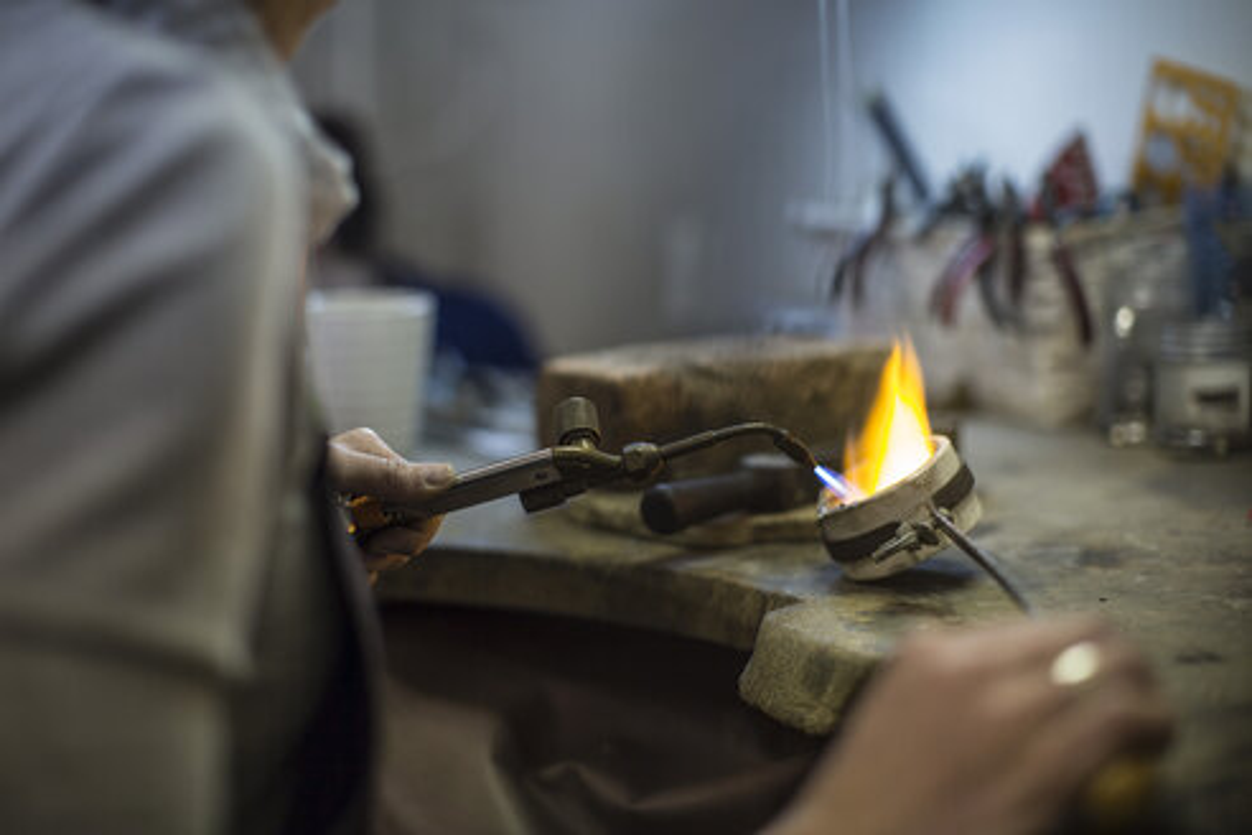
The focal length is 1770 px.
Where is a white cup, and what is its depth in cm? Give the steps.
Position in the image: (372, 360)
Endpoints: (360, 288), (400, 454)
Size in pixels = √((400 - 360)² + (454 - 288)²) = 171 px
Actual size ≈ 11.5 cm
Distance from the camera = focal length · actual size / size in pixels = 1770 · 11.5 / 171 = 119.0 cm
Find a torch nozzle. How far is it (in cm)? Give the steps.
Position in the image: (741, 431)
Endpoints: (662, 446), (815, 456)
Size in pixels = √((815 - 662)² + (456 - 446)²) = 153 px
Actual size ≈ 7.1 cm
Distance from the camera = focal length · actual size / size in pixels = 1770 · 7.1 / 153 = 82.1 cm
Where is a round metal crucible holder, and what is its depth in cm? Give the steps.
Position in the image: (902, 518)
Endpoints: (833, 558), (973, 477)
Size in pixels = √((973 - 833)² + (558 - 477)²) = 162 px
Actual size ≈ 7.4 cm
Distance from the camera = focal length · actual size / size in pixels = 1770 · 7.4 / 162 = 80.9 cm
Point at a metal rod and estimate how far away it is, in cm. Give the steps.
Position in the image: (980, 558)
Endpoints: (930, 502), (1034, 612)
Size in pixels = √((1034 - 930)² + (612 - 502)²) = 151 px
Actual size ≈ 6.2 cm
Distance from the camera = focal length · actual size / size in pixels = 1770 · 6.2 / 151 = 72.7 cm
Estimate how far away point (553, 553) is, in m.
0.943
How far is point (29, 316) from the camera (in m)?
0.549
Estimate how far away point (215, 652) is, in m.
0.558
